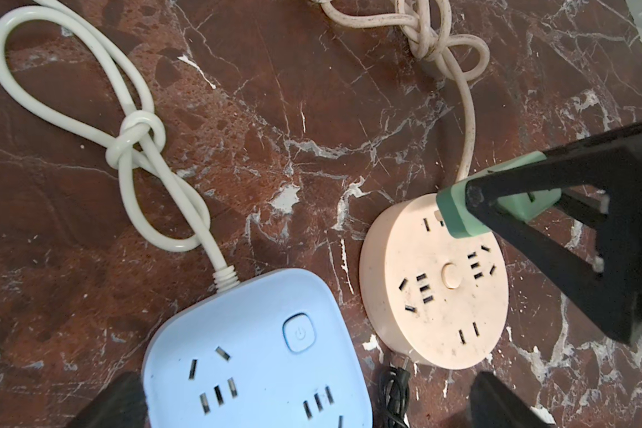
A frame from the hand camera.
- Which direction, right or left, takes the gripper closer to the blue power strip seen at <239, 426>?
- Left
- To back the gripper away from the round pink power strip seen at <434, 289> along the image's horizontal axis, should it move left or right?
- Left
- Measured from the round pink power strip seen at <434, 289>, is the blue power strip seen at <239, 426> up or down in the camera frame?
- Down
